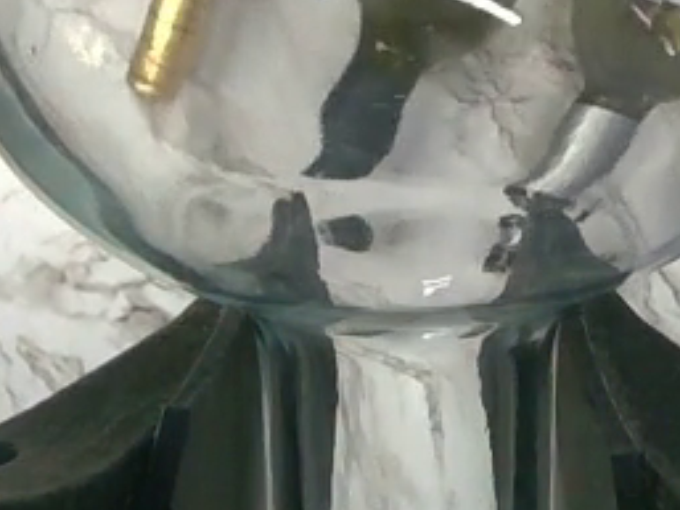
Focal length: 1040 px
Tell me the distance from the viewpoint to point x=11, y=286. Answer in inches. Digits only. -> 17.8
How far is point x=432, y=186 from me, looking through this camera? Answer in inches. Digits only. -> 2.8
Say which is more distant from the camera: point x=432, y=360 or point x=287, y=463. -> point x=287, y=463
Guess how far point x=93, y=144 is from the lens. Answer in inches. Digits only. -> 3.0
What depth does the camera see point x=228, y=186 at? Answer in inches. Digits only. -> 2.9
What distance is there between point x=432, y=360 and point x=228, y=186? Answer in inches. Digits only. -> 1.0
